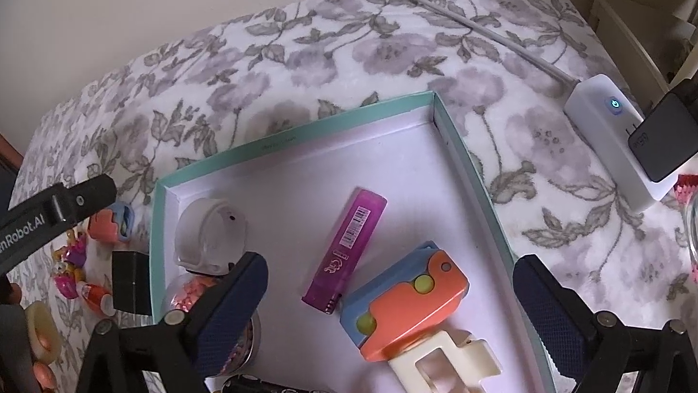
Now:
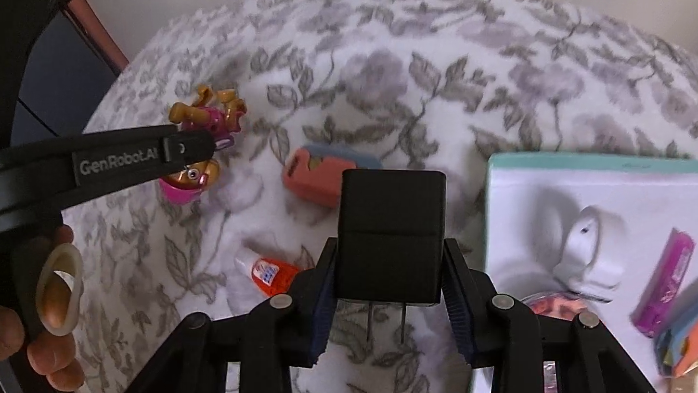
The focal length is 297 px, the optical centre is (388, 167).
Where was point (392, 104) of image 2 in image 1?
[140, 157]
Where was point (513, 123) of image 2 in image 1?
[199, 143]
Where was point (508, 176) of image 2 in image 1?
[184, 190]
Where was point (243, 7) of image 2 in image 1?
[81, 97]
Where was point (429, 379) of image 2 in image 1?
hidden
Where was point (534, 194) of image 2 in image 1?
[205, 197]
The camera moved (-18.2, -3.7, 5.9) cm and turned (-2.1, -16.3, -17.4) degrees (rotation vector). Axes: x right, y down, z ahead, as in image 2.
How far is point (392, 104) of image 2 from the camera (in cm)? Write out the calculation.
In image 1: (140, 157)
Lens distortion: too large to triangulate
Depth ≈ 24.4 cm
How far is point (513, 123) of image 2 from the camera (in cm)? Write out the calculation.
In image 1: (199, 143)
Lens distortion: too large to triangulate
Depth ≈ 21.2 cm
